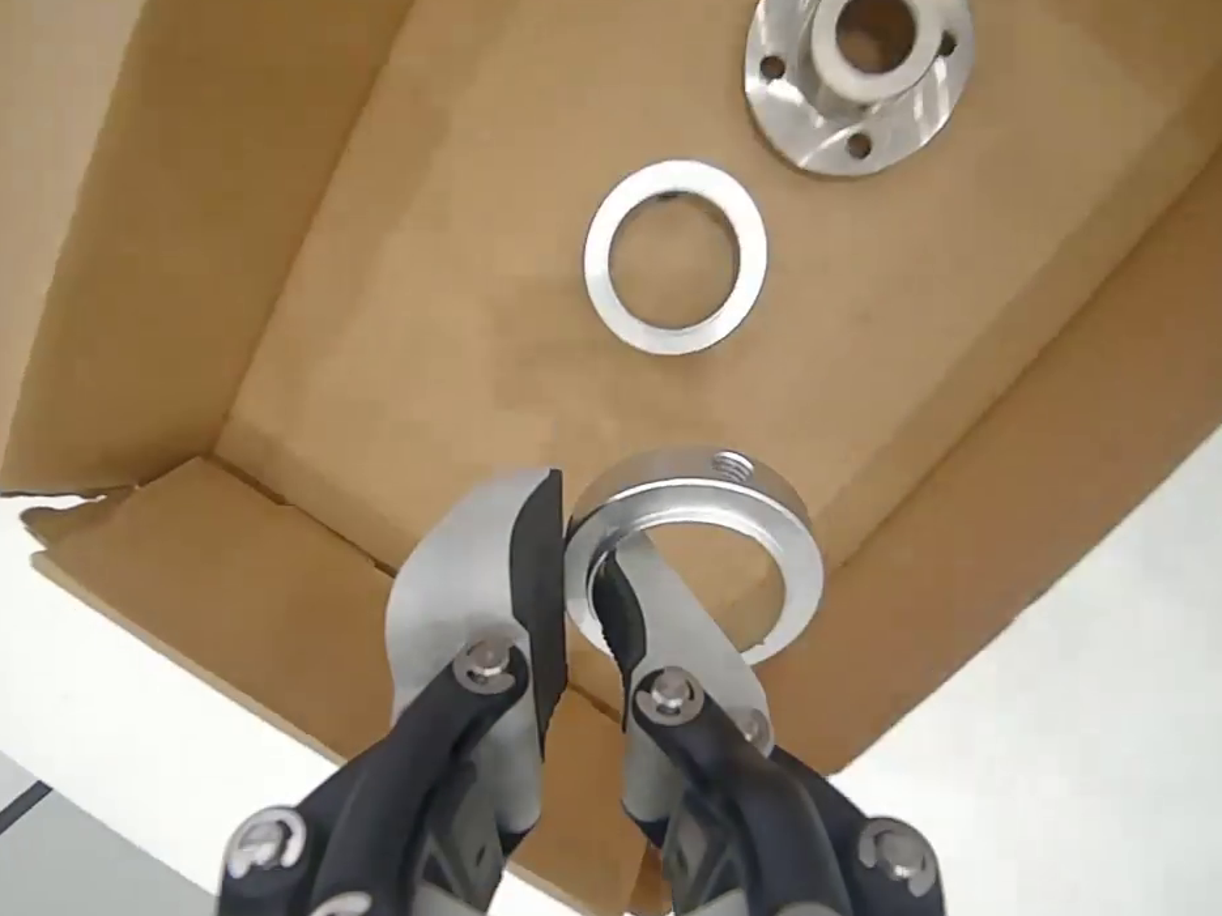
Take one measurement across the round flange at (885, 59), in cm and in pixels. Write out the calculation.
True span ≈ 5.6 cm
Opposite edges: (750, 26), (966, 80)
Apparent span = √((966 − 750)² + (80 − 26)²) = 223 px
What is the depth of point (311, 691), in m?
0.184
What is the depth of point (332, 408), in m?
0.210
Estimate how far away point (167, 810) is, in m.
0.289
